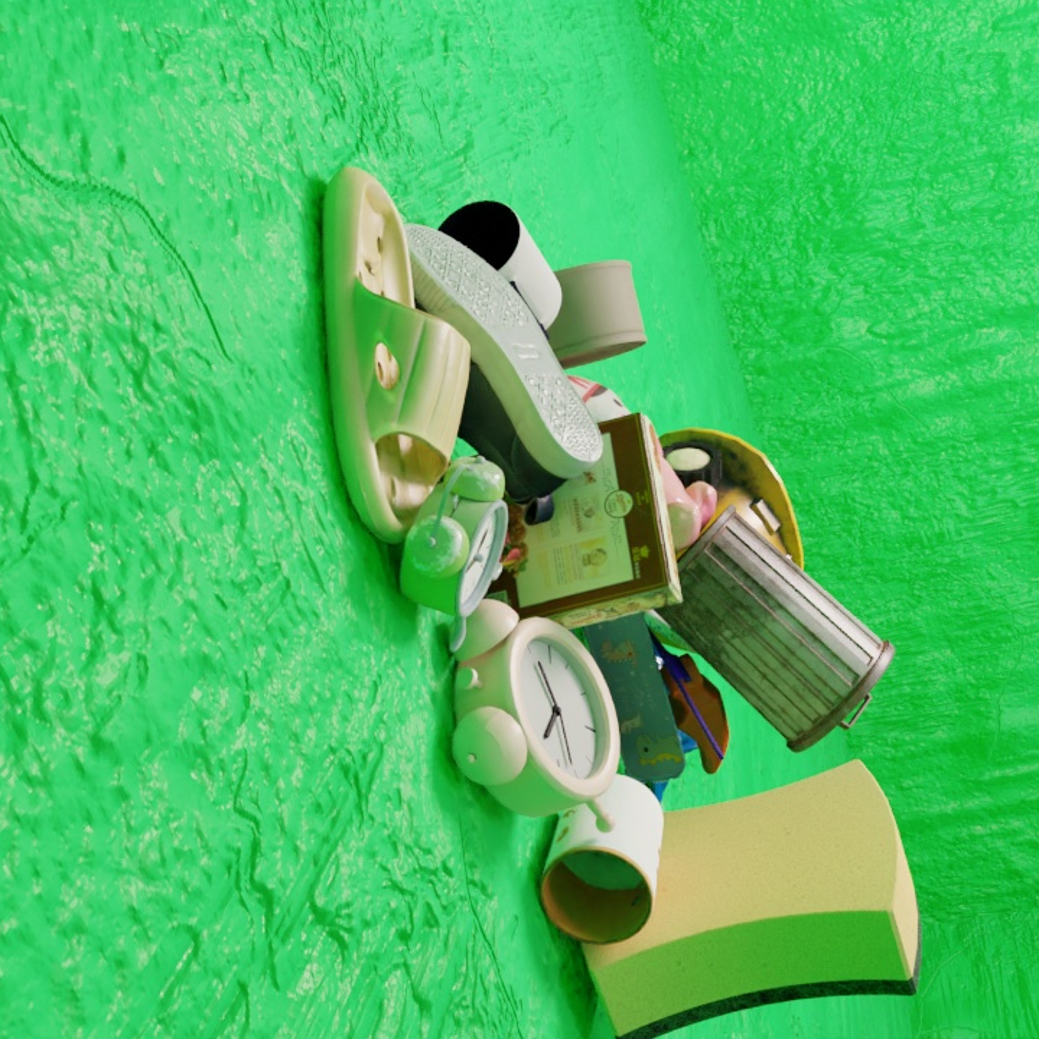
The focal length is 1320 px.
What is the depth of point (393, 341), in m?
0.811
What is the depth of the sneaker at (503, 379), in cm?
96.9
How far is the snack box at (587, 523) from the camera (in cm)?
98.9
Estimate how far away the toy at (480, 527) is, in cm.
94.2
